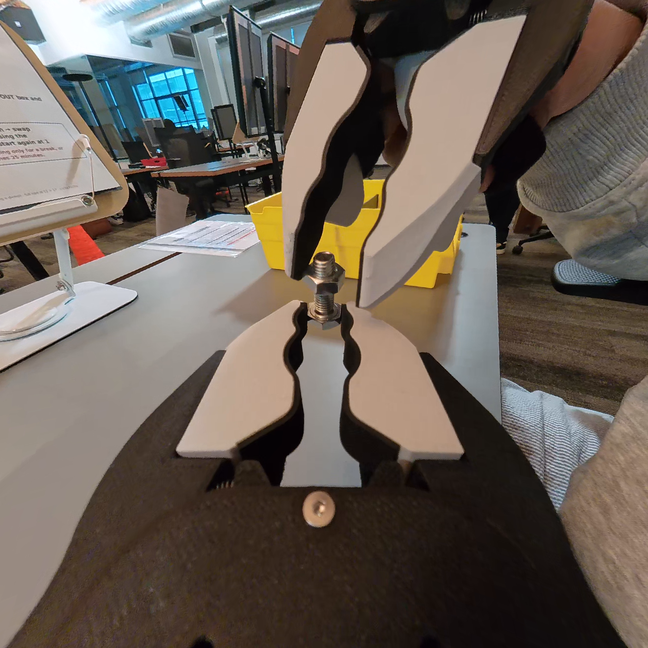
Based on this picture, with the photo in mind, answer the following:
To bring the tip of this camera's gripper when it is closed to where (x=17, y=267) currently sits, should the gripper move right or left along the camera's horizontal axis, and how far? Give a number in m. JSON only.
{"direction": "left", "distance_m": 3.209}

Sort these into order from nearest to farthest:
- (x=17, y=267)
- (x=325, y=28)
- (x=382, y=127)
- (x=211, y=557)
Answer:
(x=211, y=557) < (x=325, y=28) < (x=382, y=127) < (x=17, y=267)

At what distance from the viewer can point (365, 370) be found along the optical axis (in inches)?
3.41

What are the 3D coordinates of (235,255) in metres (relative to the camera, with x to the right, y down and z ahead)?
(-0.174, -0.133, 0.531)

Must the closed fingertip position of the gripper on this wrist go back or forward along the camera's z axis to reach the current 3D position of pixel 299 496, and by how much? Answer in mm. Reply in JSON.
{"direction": "back", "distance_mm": 92}

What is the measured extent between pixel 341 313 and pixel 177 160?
11.934ft

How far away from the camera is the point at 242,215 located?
81.2cm

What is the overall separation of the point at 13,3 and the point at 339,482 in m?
8.799

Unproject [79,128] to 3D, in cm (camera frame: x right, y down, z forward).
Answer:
(-31.0, -24.8, 34.5)

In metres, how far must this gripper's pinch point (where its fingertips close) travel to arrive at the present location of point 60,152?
0.407

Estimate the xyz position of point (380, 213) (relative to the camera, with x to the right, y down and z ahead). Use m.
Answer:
(0.019, -0.037, 0.092)

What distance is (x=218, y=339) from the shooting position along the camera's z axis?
0.313 meters

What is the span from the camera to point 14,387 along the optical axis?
0.276 metres

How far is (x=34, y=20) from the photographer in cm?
489.6

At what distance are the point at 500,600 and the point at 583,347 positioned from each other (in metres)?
1.664

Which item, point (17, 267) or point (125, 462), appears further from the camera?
point (17, 267)

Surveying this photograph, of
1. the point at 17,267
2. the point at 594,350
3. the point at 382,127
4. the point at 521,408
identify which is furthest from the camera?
the point at 17,267

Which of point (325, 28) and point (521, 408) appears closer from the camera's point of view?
point (325, 28)

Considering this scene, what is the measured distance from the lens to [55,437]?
0.222m

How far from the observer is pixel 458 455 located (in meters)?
0.063

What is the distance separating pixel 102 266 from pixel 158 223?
2.232 metres

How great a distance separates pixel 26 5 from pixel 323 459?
29.154 ft

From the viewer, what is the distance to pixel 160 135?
9.921ft

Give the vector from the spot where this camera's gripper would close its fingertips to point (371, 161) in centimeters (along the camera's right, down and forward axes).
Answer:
(2.6, -7.3, -0.6)

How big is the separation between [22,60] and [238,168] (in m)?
2.107

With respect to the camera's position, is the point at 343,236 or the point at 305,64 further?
the point at 343,236

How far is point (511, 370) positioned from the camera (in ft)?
3.815
